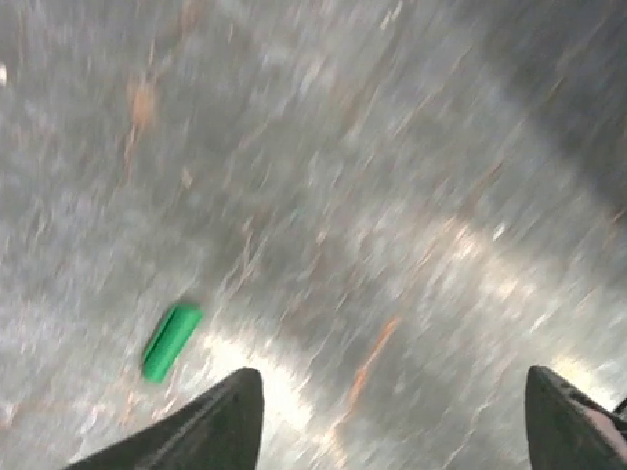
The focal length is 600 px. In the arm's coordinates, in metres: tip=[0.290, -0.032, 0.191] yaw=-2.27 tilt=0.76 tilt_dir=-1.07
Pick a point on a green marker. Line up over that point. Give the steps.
Green marker: pixel (184, 317)
Spot straight below the gripper: (284, 284)
Offset right in the picture: about -0.051 m
Offset up in the picture: about -0.013 m
Picture right, in the arm's axes = (cos(yaw), sin(yaw)) = (cos(-2.27), sin(-2.27)) = (-0.644, -0.765)
Picture up, in the arm's axes = (-sin(yaw), cos(yaw)) = (0.765, -0.644)
Move = offset right * picture right + offset up * picture up = -0.051 * (-0.644, -0.765) + (-0.013) * (0.765, -0.644) = (0.023, 0.047) m
Target = tip + move = (0.290, -0.032) + (0.023, 0.047) = (0.313, 0.015) m
Length of the move = sqrt(0.023^2 + 0.047^2) = 0.052 m
Lined up already (within 0.02 m)? 0.052 >= 0.02, so no
